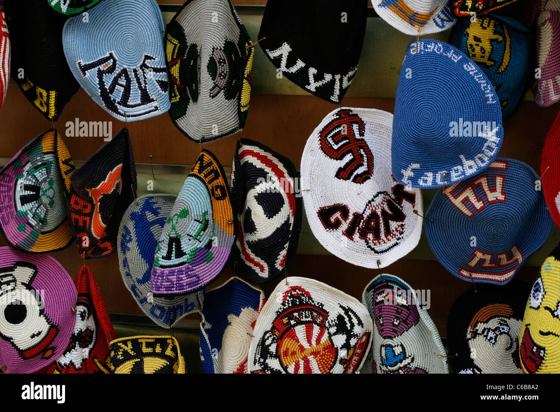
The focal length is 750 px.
What's the z-distance of the crocheted kippah near <358, 190> from the camera?
=> The photo places the crocheted kippah near <358, 190> at a depth of 79.4 cm.
camera distance: the surface at <20, 330> less than the light blue kippah near <443, 117>?
=> nope
need distance the crocheted kippah near <358, 190> to the light blue kippah near <443, 117>
=> The Euclidean distance from the crocheted kippah near <358, 190> to the light blue kippah near <443, 117> measures 12.0 cm.
Estimate the distance from the camera to the surface at <35, 333>.
=> Measured from the camera, the surface at <35, 333> is 87.0 cm away.
Range to the surface at <519, 93>?
=> In camera coordinates, the surface at <519, 93> has a depth of 76.5 cm.
